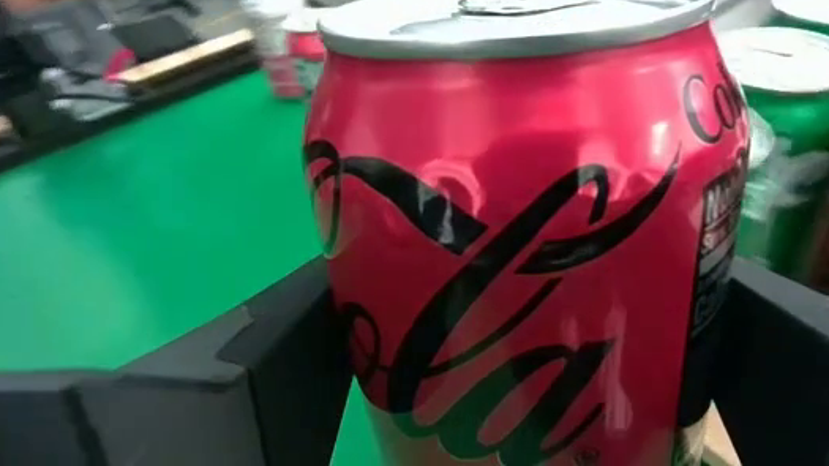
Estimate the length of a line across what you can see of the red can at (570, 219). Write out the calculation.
Actual span ≈ 5.8 cm
Opposite edges: (316, 219), (738, 219)
Apparent span = 738 - 316 = 422 px
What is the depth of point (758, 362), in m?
0.078
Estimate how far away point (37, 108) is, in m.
0.539
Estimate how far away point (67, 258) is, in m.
0.413
